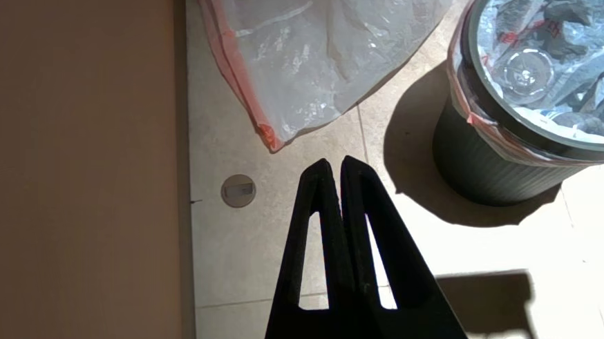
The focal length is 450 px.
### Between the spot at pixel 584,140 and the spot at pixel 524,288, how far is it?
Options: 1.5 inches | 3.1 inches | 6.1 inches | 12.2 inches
12.2 inches

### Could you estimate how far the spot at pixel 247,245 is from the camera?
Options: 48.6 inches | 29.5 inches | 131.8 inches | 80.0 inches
29.5 inches

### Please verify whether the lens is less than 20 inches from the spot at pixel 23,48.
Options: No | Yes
Yes

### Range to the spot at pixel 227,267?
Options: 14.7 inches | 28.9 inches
28.9 inches

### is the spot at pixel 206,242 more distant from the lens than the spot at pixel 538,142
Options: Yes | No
Yes

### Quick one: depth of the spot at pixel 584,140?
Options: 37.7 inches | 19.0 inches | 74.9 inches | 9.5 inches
19.0 inches

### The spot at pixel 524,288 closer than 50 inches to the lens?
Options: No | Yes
Yes

